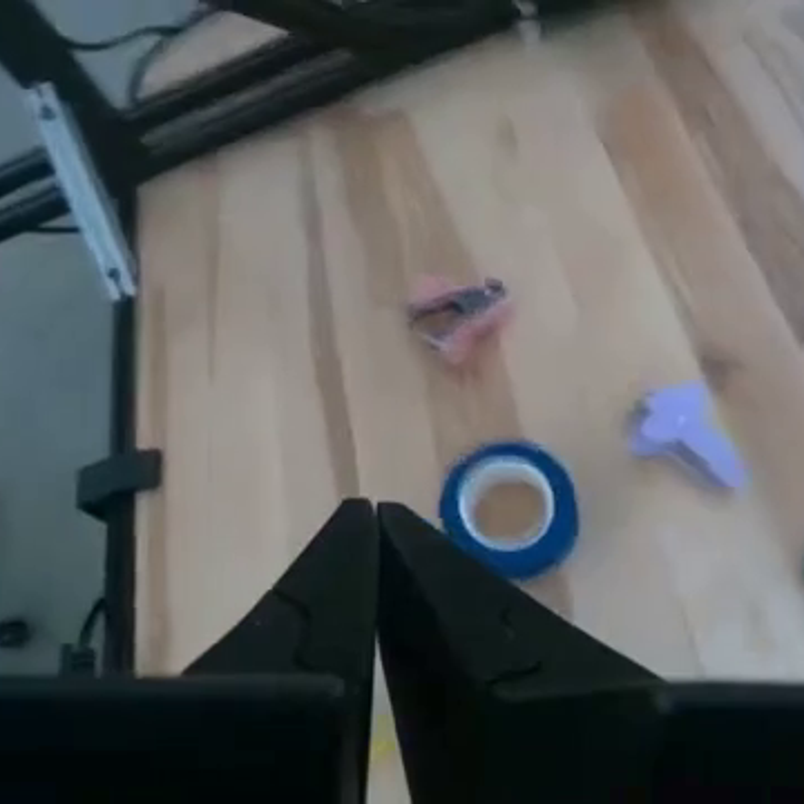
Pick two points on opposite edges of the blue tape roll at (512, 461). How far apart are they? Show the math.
Real size ≈ 6.1 cm
Opposite edges: (441, 510), (577, 510)
Size in the image = 577 - 441 = 136 px
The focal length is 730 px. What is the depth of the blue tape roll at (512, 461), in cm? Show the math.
Distance from the camera = focal length × real size / size in the image = 730 × 6.1 / 136 = 32.7 cm
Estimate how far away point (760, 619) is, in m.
0.30
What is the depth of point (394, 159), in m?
0.49
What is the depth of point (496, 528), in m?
0.34
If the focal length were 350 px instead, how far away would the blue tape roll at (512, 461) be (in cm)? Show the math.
Distance from the camera = focal length × real size / size in the image = 350 × 6.1 / 136 = 15.7 cm
